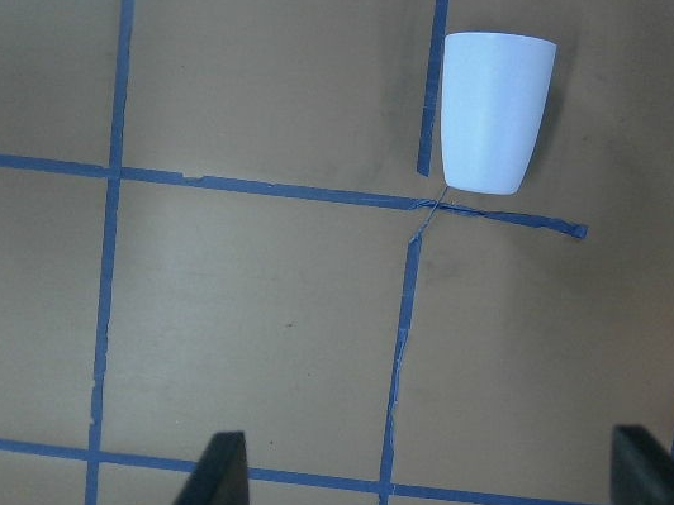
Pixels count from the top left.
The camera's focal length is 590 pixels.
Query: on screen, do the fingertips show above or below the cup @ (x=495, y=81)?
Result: The fingertips appear below the cup @ (x=495, y=81) in the picture.
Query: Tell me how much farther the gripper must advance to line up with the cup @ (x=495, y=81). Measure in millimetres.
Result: Roughly 245 millimetres.
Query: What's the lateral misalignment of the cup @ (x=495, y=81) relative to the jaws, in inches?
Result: It's 2.4 inches to the right.
